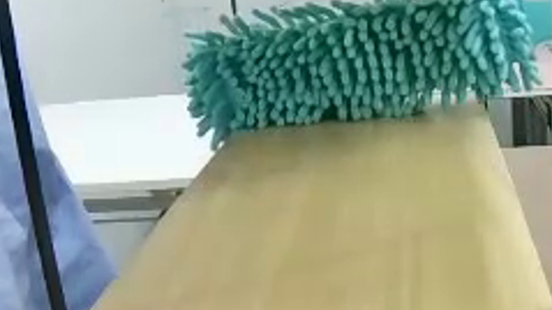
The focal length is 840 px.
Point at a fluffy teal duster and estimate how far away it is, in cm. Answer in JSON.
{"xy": [356, 52], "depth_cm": 63.7}
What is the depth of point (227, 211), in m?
0.465
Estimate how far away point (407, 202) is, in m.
0.455
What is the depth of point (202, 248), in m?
0.417
